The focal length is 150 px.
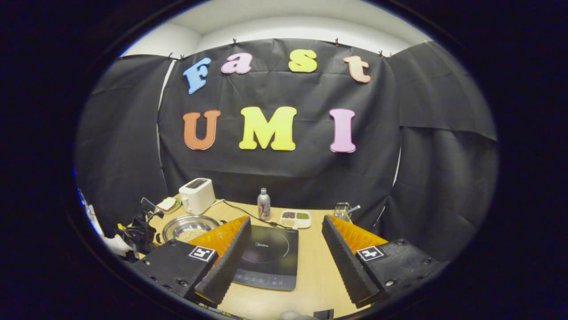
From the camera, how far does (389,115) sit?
71.6cm

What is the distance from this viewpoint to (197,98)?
83.4 cm

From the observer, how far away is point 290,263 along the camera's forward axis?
0.36 meters

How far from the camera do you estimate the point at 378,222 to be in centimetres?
82.3

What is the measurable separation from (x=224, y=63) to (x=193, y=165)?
0.94 meters

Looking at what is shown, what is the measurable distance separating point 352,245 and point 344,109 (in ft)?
2.87

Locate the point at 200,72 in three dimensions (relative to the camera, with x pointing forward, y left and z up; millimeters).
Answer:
(804, 718, 878)

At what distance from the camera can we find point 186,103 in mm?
836

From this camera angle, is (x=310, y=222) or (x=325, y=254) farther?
(x=310, y=222)

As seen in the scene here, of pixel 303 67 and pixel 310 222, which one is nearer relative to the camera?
pixel 310 222

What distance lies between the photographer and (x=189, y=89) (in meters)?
0.82

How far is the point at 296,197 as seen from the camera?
0.91 meters

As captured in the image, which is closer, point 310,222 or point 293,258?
point 293,258

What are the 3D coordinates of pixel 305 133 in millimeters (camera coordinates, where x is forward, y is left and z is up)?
(833, -126, 203)

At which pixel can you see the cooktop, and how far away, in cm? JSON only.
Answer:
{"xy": [269, 255], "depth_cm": 39.2}

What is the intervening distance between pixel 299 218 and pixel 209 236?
0.66 metres

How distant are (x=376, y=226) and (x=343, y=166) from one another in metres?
0.63

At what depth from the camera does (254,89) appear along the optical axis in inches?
32.32
